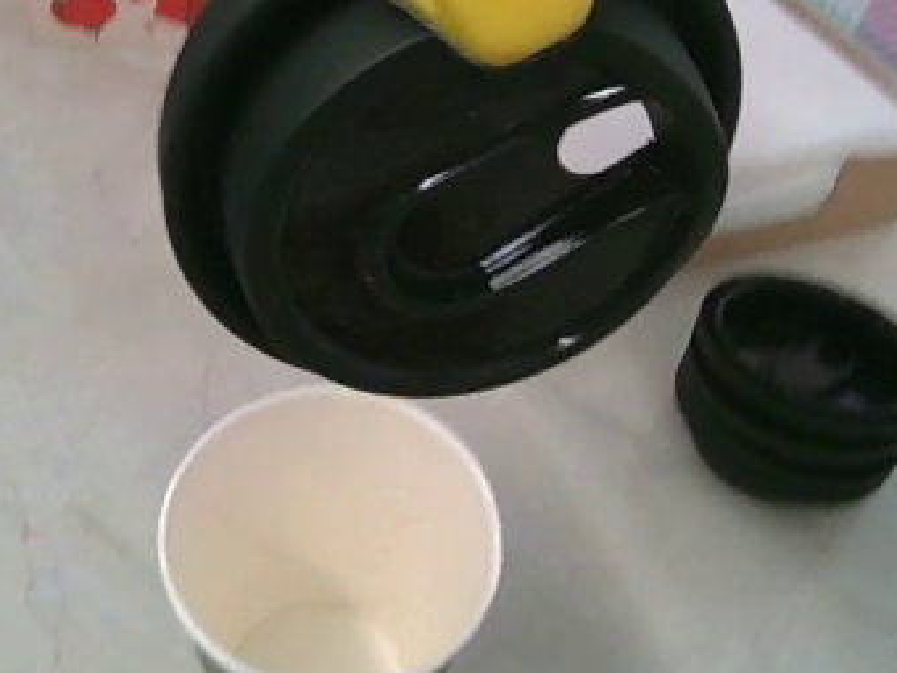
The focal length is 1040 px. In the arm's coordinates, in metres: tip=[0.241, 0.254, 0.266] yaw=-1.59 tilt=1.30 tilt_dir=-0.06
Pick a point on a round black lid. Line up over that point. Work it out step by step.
Round black lid: pixel (449, 204)
Spot straight below the gripper: below the image
Gap right in the image ≈ 0.009 m
Gap up in the image ≈ 0.064 m
Image right, in the arm's axes = (cos(yaw), sin(yaw)) = (cos(-1.59), sin(-1.59)) = (-0.019, -1.000)
Image up, in the arm's axes = (-sin(yaw), cos(yaw)) = (1.000, -0.019)
Move = gap right * image right + gap up * image up = 0.009 * (-0.019, -1.000) + 0.064 * (1.000, -0.019) = (0.064, -0.010) m
Goal = tip + move = (0.241, 0.254) + (0.064, -0.010) = (0.305, 0.244) m
Distance to move = sqrt(0.064^2 + (-0.010)^2) = 0.065 m
Lined up already (within 0.02 m)? 0.065 >= 0.02, so no
